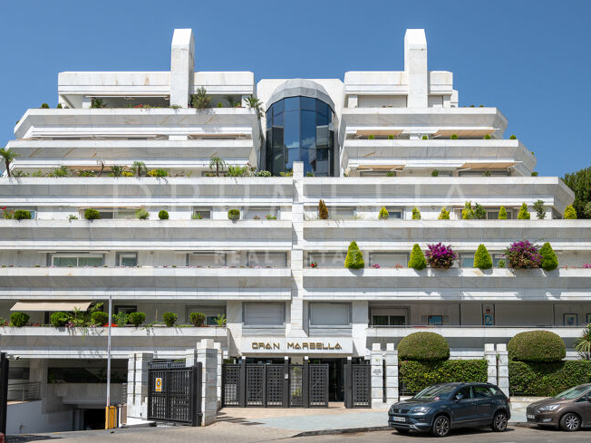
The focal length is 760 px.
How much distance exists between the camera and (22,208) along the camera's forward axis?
52676 millimetres

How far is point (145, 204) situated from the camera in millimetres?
52369

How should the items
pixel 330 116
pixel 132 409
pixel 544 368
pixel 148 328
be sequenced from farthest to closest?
pixel 330 116, pixel 148 328, pixel 544 368, pixel 132 409

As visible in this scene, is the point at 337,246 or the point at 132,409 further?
the point at 337,246

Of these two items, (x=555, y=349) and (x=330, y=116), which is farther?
(x=330, y=116)

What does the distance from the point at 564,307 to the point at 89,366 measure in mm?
31563

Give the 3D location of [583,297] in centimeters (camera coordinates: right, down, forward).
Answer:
(1805, 477, 4751)

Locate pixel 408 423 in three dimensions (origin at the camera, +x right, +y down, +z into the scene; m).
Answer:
(3.49, 6.24, 23.39)

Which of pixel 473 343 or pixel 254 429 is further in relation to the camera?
pixel 473 343

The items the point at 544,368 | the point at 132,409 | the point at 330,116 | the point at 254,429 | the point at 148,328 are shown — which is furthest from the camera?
the point at 330,116

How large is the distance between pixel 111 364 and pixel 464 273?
23.3 metres

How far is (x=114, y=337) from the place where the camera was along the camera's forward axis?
152ft

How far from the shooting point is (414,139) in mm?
55630

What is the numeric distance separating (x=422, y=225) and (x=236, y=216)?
12.3 meters

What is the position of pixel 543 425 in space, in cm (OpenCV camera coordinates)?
(834, 686, 2549)

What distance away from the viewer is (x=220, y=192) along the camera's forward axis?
172ft

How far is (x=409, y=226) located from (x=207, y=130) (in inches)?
688

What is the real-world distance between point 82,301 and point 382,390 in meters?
23.5

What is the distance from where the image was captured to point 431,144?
5472cm

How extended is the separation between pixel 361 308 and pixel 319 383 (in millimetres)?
15774

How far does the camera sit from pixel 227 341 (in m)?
46.0

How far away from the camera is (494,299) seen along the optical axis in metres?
47.8

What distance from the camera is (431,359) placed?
36254 millimetres
